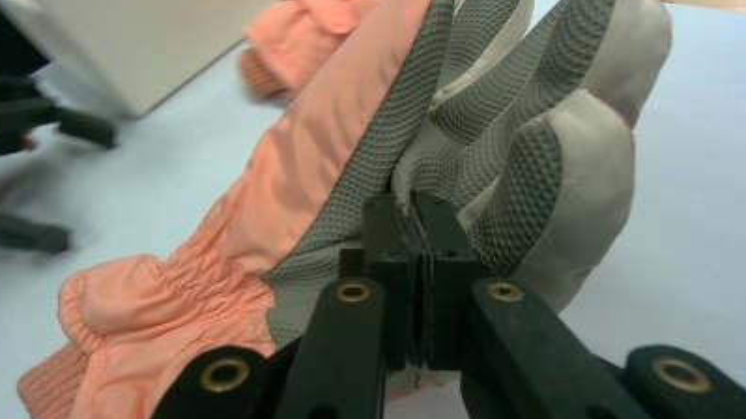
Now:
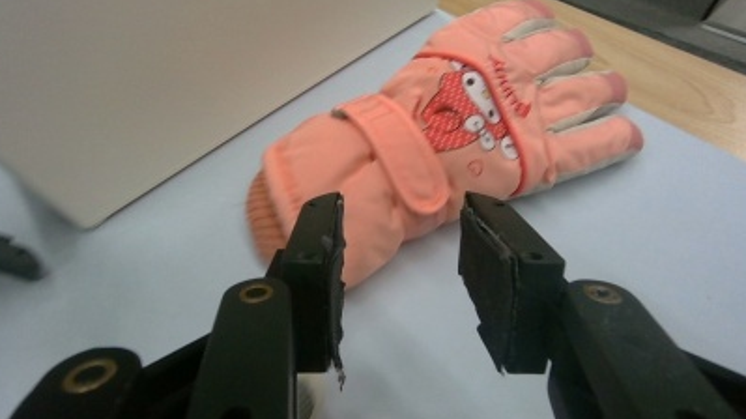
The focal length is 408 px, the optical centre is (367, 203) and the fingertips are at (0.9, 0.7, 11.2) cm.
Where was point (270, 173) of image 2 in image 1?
[248, 33]
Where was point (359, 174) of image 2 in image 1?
[300, 23]
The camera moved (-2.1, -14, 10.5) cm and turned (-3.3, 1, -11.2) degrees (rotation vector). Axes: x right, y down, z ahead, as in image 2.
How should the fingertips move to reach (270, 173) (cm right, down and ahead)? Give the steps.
Same point in image 1: (248, 33)
Lens distortion: small
With the camera's turn undone = (248, 33) rotated by (3.3, -1, 11.2) degrees = (276, -18)
Parallax in y = -18 - 173 = -191 px
Pixels from centre = -18 - 203 = -221 px
Depth = (focal length * move down - pixels from centre * move ahead) / parallax = (408 * (-14) - (-221) * 10.5) / (-191) = (-5712 - (-2320.5)) / (-191) = -3391.5 / (-191) = 17.8 cm
Right of the camera = (x - centre x) * depth / focal length = (270 - 367) * 17.8 / 408 = -4.2 cm
Down from the camera = (y - centre y) * depth / focal length = (173 - 203) * 17.8 / 408 = -1.3 cm
From the fingertips = (right, down, depth) - fingertips = (-4.2, -1.3, 17.8) - (0.9, 0.7, 11.2) = (-5.1, -2.0, 6.6) cm
Would the fingertips close on that exact spot? no
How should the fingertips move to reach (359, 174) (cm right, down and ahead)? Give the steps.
Same point in image 1: (300, 23)
Lens distortion: small
With the camera's turn undone = (300, 23) rotated by (3.3, -1, 11.2) degrees = (330, -17)
Parallax in y = -17 - 174 = -191 px
Pixels from centre = -17 - 203 = -220 px
Depth = (focal length * move down - pixels from centre * move ahead) / parallax = (408 * (-14) - (-220) * 10.5) / (-191) = (-5712 - (-2310)) / (-191) = -3402 / (-191) = 17.8 cm
Right of the camera = (x - centre x) * depth / focal length = (359 - 367) * 17.8 / 408 = -0.3 cm
Down from the camera = (y - centre y) * depth / focal length = (174 - 203) * 17.8 / 408 = -1.3 cm
From the fingertips = (right, down, depth) - fingertips = (-0.3, -1.3, 17.8) - (0.9, 0.7, 11.2) = (-1.2, -2.0, 6.6) cm
Would the fingertips close on that exact spot? no
